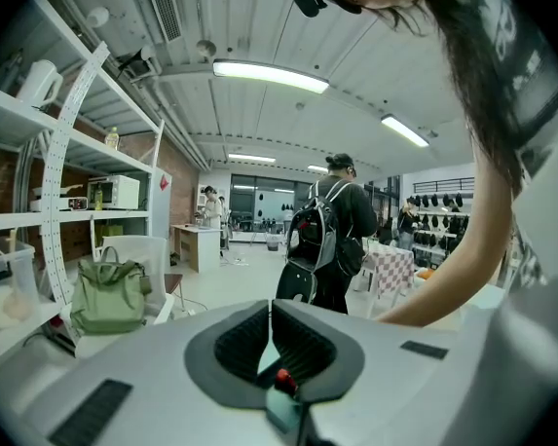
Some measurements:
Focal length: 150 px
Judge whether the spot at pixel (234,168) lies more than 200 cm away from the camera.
yes
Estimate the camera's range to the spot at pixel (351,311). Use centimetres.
It's roughly 153.4 cm from the lens.
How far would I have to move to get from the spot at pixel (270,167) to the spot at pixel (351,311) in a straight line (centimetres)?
Roughly 389.1 cm in a straight line.
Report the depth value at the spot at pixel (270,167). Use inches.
Roughly 162.7 in.
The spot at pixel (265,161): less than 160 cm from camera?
no
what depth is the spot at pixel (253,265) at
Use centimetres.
Its depth is about 284.2 cm.
